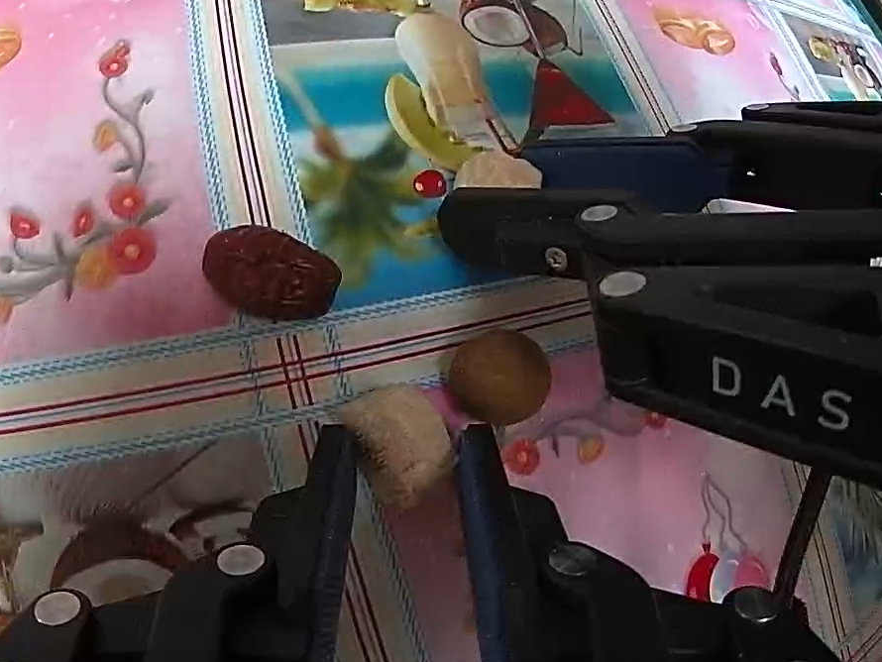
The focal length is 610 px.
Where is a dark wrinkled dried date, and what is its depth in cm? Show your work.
Position in the image: (266, 273)
Opposite edges: (204, 252), (334, 295)
Apparent size = sqrt((334 - 204)**2 + (295 - 252)**2) = 137 px
Physical size ~ 3.0 cm
Distance from the camera = focal length * physical size / apparent size = 610 * 3.0 / 137 = 13.4 cm
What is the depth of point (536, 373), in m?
0.132
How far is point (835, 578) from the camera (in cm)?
15.1
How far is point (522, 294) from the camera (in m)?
0.157
